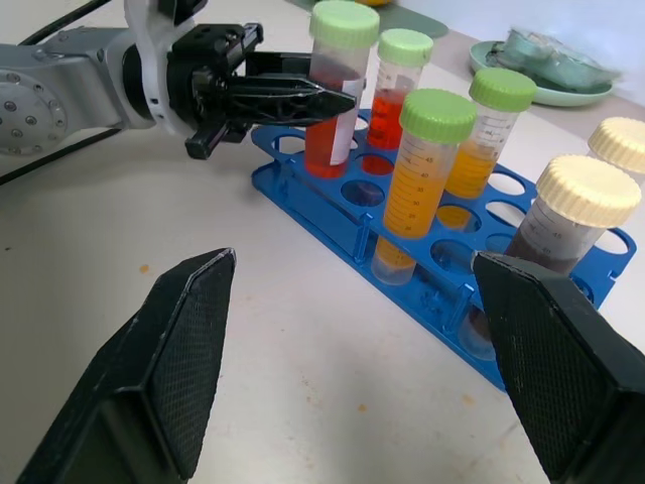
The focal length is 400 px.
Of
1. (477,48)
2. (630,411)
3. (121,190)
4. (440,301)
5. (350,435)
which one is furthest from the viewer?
(477,48)

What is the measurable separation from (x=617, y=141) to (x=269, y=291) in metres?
0.204

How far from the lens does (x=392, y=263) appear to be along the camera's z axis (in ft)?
0.801

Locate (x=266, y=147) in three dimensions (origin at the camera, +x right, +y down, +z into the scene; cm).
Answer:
(-3.5, -6.7, 28.5)

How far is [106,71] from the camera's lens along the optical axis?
0.768 ft

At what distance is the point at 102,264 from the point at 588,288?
0.944ft

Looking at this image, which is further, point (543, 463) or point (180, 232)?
point (180, 232)

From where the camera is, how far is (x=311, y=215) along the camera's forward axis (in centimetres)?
28.1

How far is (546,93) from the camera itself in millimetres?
501

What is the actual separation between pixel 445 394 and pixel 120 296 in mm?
195

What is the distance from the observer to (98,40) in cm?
23.7

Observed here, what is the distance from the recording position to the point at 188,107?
0.233 meters

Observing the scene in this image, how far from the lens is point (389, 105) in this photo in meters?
0.279

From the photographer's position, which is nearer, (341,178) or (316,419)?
(316,419)

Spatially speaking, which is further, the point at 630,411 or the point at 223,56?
the point at 223,56

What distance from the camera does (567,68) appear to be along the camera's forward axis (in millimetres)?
505

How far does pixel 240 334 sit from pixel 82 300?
0.096 m

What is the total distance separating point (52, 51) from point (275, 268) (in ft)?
0.618

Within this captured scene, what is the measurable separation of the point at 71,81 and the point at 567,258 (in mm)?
284

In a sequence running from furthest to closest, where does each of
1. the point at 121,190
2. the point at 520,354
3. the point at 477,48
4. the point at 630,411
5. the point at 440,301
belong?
1. the point at 477,48
2. the point at 121,190
3. the point at 440,301
4. the point at 520,354
5. the point at 630,411

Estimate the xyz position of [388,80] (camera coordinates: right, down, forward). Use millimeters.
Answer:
(49, -108, 265)

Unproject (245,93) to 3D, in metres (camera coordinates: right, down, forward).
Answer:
(-0.040, -0.084, 0.225)

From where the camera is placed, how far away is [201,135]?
222 mm
